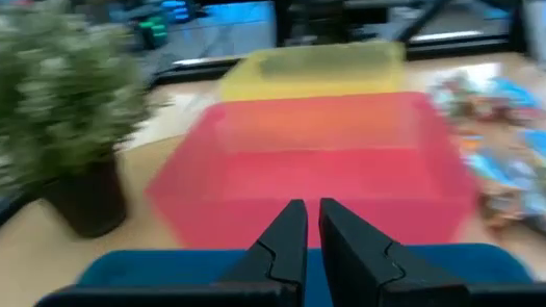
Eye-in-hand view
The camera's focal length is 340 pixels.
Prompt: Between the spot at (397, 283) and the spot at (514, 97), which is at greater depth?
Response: the spot at (514, 97)

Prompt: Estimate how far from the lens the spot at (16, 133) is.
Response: 237 mm

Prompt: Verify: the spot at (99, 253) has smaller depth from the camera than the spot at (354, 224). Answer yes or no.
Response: no

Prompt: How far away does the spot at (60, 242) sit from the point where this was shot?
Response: 343 mm

